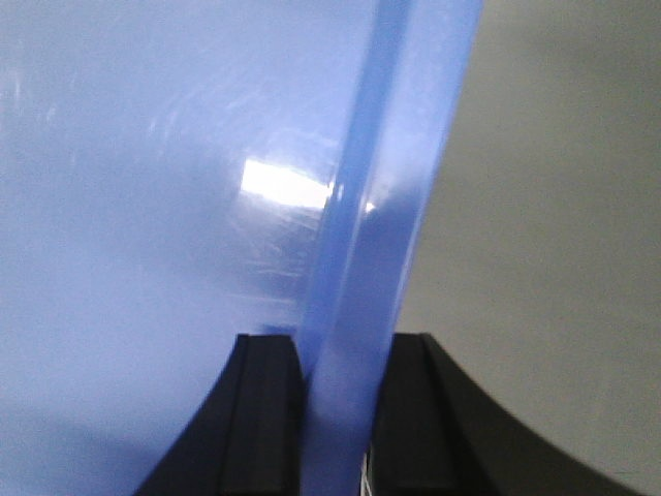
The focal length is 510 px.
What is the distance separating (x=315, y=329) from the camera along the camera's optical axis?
128mm

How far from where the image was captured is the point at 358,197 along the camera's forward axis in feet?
0.392

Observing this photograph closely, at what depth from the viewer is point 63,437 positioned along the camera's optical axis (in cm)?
16.1

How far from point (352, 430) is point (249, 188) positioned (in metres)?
0.080

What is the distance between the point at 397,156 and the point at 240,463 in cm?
6.3

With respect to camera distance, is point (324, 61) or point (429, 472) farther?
point (324, 61)

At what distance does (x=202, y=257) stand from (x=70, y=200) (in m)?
0.043

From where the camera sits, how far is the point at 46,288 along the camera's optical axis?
15.7 centimetres

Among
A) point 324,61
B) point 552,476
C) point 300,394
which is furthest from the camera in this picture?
point 324,61

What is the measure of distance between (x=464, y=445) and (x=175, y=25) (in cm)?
13.6

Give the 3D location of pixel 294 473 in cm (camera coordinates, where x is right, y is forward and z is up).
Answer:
(-0.5, 7.7, -3.6)

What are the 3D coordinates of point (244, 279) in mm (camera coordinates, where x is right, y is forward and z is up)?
(-26, 155, -15)

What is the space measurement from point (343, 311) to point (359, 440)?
0.024 m

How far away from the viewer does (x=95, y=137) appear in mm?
153

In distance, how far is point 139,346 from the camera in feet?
0.514

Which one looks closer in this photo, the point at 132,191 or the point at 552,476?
the point at 552,476

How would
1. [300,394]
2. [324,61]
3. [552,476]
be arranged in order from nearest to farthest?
1. [552,476]
2. [300,394]
3. [324,61]

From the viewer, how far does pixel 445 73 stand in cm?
10.1

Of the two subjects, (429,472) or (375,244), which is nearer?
(429,472)

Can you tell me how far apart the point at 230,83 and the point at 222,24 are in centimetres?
1.7

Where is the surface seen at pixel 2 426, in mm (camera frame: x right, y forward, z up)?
(-104, 163, -62)

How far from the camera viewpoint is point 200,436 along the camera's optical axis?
76 mm

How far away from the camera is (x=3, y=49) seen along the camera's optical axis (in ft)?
0.502
